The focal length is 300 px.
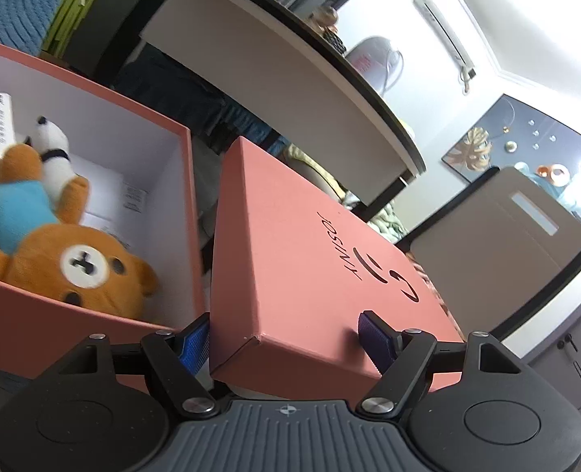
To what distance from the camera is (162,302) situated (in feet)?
0.730

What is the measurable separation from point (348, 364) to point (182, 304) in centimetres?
12.9

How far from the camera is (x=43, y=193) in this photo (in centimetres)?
20.1

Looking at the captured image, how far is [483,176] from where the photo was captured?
0.627m

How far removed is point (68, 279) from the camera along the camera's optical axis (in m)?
0.154

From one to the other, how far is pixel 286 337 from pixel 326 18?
2.213ft

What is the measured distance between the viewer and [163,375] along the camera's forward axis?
0.070m

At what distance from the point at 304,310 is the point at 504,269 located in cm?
55.5

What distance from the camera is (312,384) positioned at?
11.8 centimetres

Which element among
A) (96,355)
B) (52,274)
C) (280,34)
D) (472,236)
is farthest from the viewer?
(472,236)

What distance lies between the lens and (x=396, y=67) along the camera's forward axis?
2.045 feet

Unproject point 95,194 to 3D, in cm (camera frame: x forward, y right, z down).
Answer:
(32.6, -24.5, -5.4)

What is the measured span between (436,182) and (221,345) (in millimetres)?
2748

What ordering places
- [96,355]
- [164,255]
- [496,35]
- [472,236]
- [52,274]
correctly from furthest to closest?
1. [496,35]
2. [472,236]
3. [164,255]
4. [52,274]
5. [96,355]

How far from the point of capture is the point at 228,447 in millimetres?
46

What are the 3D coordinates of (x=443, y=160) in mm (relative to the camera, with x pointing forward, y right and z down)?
(2497, 1403, -706)

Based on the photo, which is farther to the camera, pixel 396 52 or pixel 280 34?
pixel 396 52

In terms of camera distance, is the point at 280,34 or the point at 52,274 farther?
the point at 280,34

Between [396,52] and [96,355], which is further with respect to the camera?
[396,52]

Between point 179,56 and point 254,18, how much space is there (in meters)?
0.163

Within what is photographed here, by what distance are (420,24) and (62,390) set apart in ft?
9.724

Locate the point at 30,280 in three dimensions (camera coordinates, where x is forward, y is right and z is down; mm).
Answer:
(134, -159, 26)

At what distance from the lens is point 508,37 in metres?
1.708
